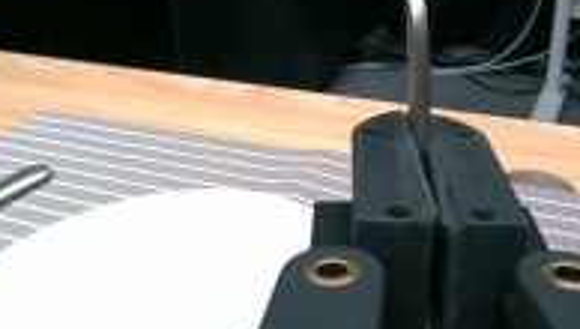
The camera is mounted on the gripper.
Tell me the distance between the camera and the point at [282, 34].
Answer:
Around 1584 millimeters.
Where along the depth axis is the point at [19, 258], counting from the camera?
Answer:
Around 320 millimeters.
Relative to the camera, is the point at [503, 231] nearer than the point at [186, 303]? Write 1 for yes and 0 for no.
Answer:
1
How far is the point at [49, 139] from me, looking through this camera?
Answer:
Around 455 millimeters.
